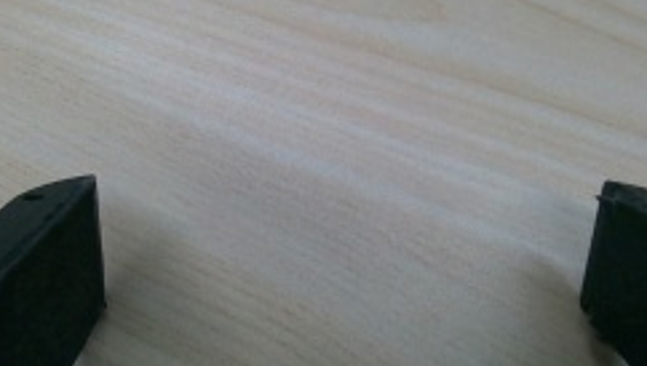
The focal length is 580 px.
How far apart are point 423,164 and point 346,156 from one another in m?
0.015

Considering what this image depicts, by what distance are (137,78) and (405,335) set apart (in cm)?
7.4

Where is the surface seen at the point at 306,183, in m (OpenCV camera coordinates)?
(-0.003, 0.000, 0.111)

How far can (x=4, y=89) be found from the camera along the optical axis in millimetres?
118

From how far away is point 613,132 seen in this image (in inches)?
4.76

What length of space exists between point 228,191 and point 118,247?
2.2 centimetres

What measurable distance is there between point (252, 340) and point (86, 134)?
0.174 feet

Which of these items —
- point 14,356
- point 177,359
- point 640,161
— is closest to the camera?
point 14,356

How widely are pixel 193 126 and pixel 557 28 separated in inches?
3.30

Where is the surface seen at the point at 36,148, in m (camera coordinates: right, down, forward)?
(-0.057, -0.007, 0.112)

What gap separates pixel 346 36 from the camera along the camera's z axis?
0.128m

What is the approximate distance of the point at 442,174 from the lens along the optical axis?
0.114 m

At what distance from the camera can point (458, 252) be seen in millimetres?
107

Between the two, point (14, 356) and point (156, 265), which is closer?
point (14, 356)

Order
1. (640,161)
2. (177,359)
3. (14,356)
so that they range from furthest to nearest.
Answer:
(640,161) → (177,359) → (14,356)

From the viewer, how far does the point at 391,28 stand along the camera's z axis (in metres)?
0.130

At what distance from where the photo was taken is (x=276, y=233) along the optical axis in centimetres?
10.7

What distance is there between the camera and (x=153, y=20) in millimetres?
128

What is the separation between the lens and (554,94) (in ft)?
0.408

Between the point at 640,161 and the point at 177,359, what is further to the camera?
the point at 640,161

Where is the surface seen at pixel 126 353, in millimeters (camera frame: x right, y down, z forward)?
(-33, 28, 95)

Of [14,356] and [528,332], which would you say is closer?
[14,356]

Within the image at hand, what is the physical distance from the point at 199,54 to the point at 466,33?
0.059 m
